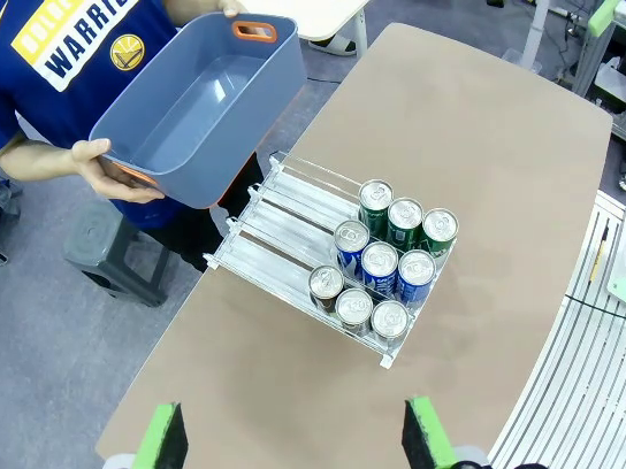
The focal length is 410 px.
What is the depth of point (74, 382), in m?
1.713
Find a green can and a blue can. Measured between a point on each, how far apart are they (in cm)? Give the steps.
Green can: at (404, 212), depth ~ 57.7 cm
Blue can: at (417, 269), depth ~ 54.7 cm
Difference across the image ~ 8.4 cm
Depth difference = 57.7 - 54.7 = 3.0 cm
Distance = sqrt(difference across the image**2 + depth difference**2) = sqrt(8.4**2 + 3.0**2) = 8.9 cm
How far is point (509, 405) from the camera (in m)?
0.593
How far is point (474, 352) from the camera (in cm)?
63.1
